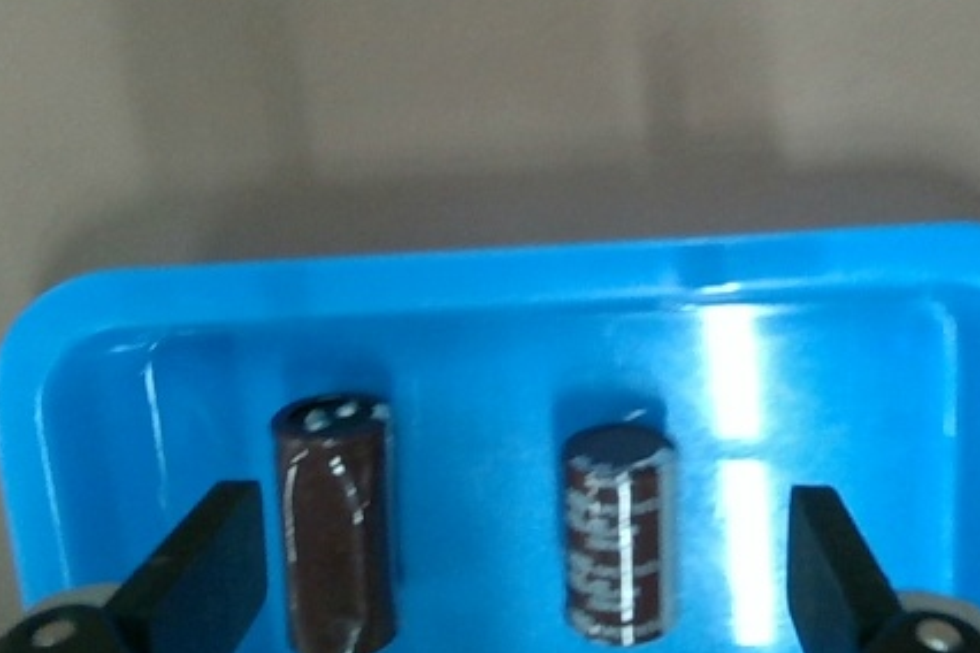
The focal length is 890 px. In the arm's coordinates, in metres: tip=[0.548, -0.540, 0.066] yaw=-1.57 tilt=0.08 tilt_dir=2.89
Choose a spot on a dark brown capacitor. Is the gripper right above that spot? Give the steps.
Dark brown capacitor: pixel (327, 438)
Going straight down, the gripper lands at: (549, 384)
Gap right in the image ≈ -0.053 m
Gap up in the image ≈ -0.004 m
Image right, in the arm's axes = (cos(yaw), sin(yaw)) = (cos(-1.57), sin(-1.57)) = (0.001, -1.000)
Image up, in the arm's axes = (-sin(yaw), cos(yaw)) = (1.000, 0.001)
Move = gap right · image right + gap up · image up = -0.053 · (0.001, -1.000) + (-0.004) · (1.000, 0.001) = (-0.004, 0.053) m
Target = tip + move = (0.548, -0.540) + (-0.004, 0.053) = (0.544, -0.487) m
Length of the move = √((-0.004)² + 0.053²) = 0.053 m
Lined up (within 0.02 m)? 0.053 ≥ 0.02, so no
